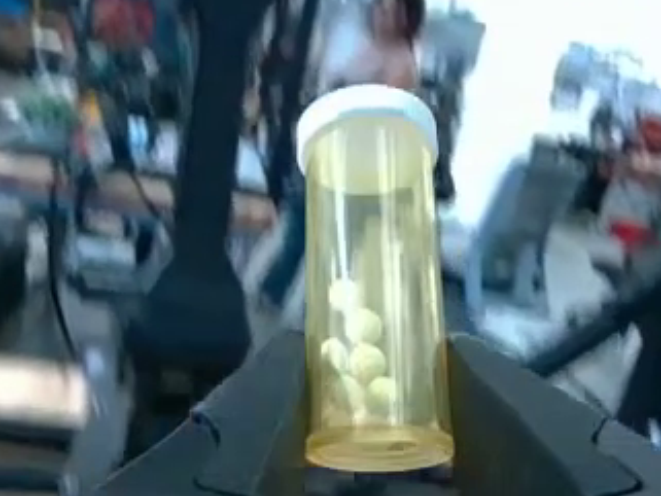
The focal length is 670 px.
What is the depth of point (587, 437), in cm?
7.1
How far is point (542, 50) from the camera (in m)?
3.988
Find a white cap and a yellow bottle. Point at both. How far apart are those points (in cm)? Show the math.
White cap: at (355, 101), depth ≈ 12.2 cm
Yellow bottle: at (373, 324), depth ≈ 10.3 cm
Offset in the image plane ≈ 3.9 cm
Depth offset = 12.2 - 10.3 = 1.9 cm
Distance = √(offset in the image plane² + depth offset²) = √(3.9² + 1.9²) = 4.3 cm
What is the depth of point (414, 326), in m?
0.104
